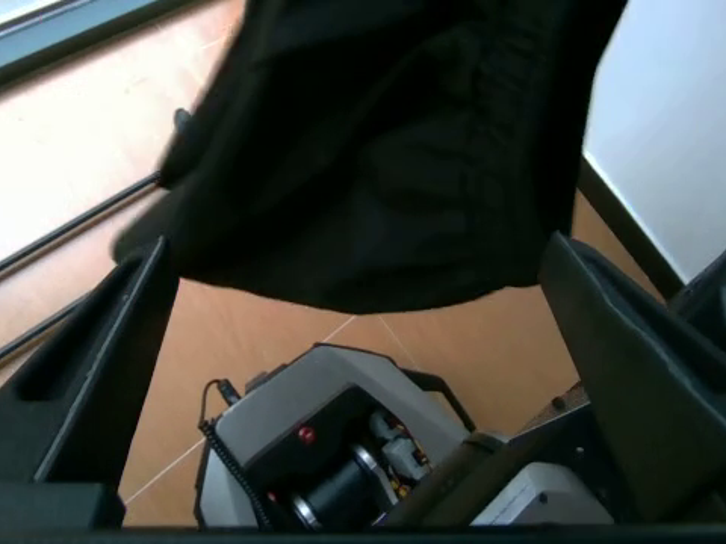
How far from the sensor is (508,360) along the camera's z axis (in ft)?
4.55

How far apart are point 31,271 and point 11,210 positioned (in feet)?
0.50

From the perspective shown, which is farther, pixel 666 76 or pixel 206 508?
pixel 666 76

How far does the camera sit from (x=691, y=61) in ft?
4.03

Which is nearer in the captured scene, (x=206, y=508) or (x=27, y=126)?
(x=206, y=508)

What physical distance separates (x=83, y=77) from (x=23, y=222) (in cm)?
41.2

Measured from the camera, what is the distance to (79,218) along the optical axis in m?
1.10

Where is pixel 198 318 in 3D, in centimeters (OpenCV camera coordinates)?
(-39.5, 11.1, 115.4)

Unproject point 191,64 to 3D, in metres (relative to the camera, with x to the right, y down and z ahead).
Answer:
(-0.470, -0.569, 1.309)

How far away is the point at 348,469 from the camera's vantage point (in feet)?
3.18

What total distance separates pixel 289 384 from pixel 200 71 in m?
0.91

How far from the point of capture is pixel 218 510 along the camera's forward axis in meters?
0.82

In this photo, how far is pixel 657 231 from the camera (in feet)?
5.03

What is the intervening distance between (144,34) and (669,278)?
168.0cm

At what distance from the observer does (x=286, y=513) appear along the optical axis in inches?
35.26

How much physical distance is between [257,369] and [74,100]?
81.4cm

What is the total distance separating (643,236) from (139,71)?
1.53 m

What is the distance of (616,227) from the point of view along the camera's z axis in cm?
160.1

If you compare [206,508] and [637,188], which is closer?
[206,508]

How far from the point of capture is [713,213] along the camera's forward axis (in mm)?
1384

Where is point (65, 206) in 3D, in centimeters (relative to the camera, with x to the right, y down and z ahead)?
(-70.1, -15.5, 110.6)
